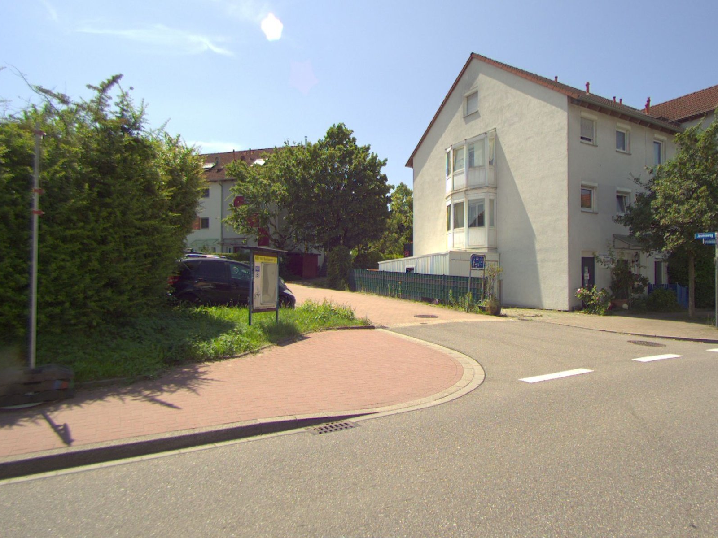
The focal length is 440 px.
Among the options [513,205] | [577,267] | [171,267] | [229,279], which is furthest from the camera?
[513,205]

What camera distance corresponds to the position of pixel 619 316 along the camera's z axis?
14.6m

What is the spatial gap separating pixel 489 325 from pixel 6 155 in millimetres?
10369

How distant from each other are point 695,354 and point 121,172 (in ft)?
35.3

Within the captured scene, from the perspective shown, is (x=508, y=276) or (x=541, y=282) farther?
(x=508, y=276)

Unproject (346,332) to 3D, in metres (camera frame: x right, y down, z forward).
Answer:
(-0.28, 1.38, 9.99)

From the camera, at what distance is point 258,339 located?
836 cm

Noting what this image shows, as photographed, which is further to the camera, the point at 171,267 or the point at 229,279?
the point at 229,279

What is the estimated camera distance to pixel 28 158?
16.5 ft

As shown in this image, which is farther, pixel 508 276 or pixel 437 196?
pixel 437 196

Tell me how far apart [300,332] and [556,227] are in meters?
12.6

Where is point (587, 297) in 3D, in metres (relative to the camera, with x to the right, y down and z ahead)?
(8.67, 1.05, 16.52)

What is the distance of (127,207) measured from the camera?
7.16 metres

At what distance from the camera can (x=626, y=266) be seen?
64.0 feet

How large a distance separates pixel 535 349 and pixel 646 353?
80.6 inches

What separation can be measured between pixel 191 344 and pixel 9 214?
291cm

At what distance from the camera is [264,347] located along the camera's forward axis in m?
7.89

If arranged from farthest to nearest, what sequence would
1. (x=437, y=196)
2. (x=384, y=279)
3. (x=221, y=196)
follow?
1. (x=221, y=196)
2. (x=437, y=196)
3. (x=384, y=279)

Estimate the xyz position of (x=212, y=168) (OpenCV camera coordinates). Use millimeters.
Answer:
(-13383, -8841, 40914)

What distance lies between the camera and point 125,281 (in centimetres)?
746

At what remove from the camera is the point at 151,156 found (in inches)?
311

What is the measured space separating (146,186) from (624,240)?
60.2 feet

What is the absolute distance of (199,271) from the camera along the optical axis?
13613mm
